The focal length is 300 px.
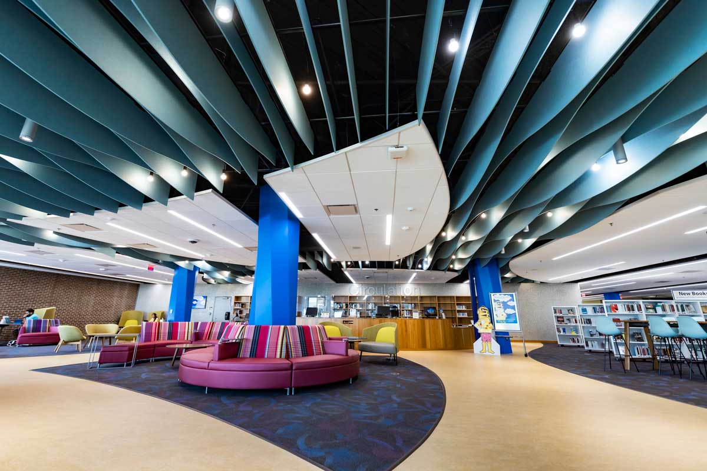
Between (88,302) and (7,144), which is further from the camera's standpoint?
(88,302)

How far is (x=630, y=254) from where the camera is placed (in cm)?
881

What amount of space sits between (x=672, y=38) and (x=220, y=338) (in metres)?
6.87

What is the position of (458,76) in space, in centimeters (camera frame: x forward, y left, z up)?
(288, -101, 153)

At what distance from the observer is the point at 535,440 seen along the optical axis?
2547 mm

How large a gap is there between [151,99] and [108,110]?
0.60 metres

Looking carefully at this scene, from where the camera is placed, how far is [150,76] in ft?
9.70

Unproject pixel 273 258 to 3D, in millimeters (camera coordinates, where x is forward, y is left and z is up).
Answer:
(5773, 1542, -450)

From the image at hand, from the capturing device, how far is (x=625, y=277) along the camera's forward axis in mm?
12469

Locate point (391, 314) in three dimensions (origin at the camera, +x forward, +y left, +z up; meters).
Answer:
(11.12, -1.41, -2.93)

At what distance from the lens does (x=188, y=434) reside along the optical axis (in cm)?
262

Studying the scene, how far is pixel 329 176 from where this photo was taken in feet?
14.7

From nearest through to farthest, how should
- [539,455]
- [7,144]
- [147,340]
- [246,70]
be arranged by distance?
[539,455] → [246,70] → [7,144] → [147,340]

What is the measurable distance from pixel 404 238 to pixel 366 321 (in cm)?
450

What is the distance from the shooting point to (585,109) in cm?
336

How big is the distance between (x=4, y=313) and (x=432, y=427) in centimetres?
1822

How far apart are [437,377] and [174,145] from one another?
5685 millimetres

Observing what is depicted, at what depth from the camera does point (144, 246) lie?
29.7 feet

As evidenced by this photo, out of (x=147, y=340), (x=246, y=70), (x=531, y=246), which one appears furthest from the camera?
(x=531, y=246)

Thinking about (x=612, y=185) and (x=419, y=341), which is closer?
(x=612, y=185)

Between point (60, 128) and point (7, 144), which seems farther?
point (7, 144)

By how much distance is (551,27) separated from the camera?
241 centimetres

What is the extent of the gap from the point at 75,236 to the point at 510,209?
36.6 ft
